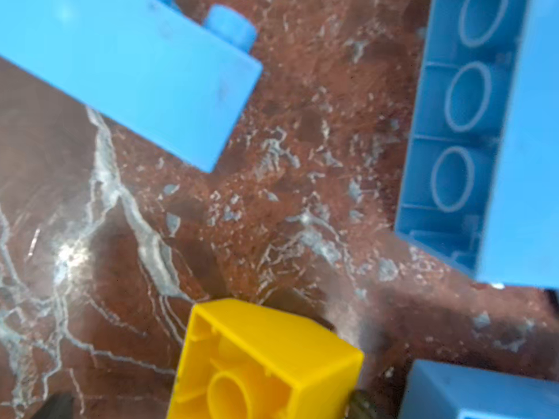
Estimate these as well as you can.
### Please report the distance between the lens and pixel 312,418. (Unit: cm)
The camera is 8.6 cm from pixel 312,418.

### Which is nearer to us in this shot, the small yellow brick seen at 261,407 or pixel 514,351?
The small yellow brick seen at 261,407 is closer.

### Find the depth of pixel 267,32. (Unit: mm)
I'd say 92 mm.

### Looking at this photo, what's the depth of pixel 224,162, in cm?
I'd say 9.6 cm.

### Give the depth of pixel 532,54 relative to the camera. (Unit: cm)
I'd say 7.2 cm.

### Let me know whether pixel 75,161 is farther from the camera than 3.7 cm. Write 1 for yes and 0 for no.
1

